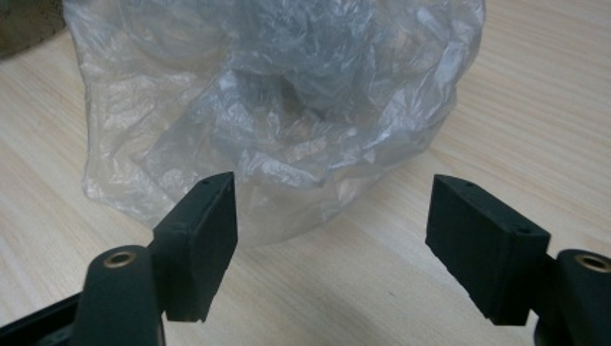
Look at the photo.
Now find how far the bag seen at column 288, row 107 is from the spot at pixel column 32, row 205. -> approximately 14.4 cm
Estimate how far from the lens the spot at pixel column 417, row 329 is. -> approximately 13.3 cm
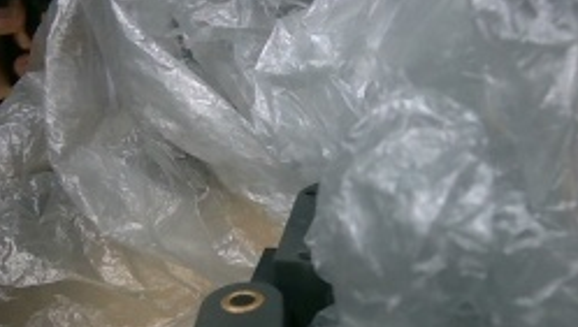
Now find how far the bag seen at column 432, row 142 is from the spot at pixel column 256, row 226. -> approximately 9.0 cm
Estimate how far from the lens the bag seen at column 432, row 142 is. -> approximately 7.8 cm
